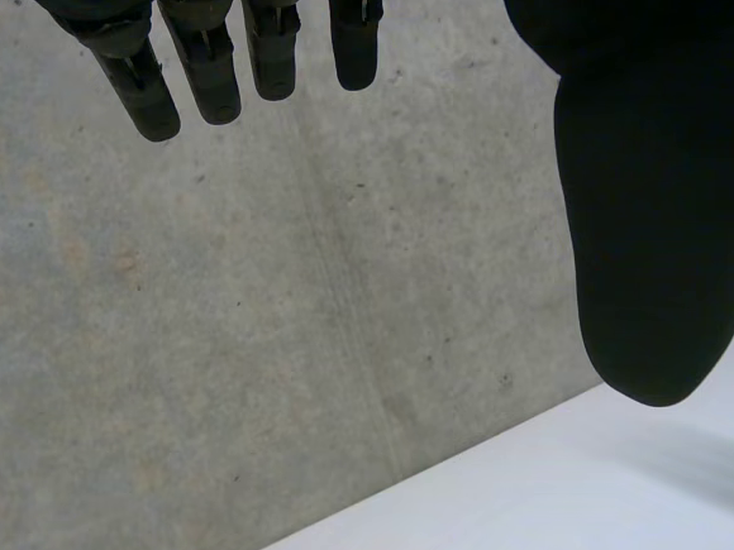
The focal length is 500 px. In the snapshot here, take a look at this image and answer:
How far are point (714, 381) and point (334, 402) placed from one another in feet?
1.846

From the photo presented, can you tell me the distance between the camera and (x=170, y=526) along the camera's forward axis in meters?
0.623

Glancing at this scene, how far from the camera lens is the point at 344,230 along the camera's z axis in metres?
0.708

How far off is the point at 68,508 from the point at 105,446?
0.260 feet

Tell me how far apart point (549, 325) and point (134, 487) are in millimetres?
643

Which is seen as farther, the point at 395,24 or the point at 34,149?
the point at 395,24

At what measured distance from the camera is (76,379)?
0.598 meters

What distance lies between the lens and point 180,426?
0.632m

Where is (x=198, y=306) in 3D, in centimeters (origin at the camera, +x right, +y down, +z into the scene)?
(-21.8, 4.1, 64.3)

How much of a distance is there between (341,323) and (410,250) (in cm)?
14.9

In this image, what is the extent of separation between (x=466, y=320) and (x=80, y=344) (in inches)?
20.63

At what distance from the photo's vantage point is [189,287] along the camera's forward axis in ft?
2.102

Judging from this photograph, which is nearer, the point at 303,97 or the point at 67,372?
the point at 67,372

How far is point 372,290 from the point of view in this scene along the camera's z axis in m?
0.717

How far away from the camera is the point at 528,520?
21.14 inches

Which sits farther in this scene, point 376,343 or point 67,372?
point 376,343

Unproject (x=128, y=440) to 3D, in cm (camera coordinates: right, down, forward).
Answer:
(-29.4, 20.5, 61.3)

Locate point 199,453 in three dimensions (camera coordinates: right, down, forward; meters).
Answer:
(-0.215, 0.229, 0.637)

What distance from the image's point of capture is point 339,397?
0.696m

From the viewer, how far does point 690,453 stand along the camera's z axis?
1.883ft

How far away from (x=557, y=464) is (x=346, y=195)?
457 millimetres
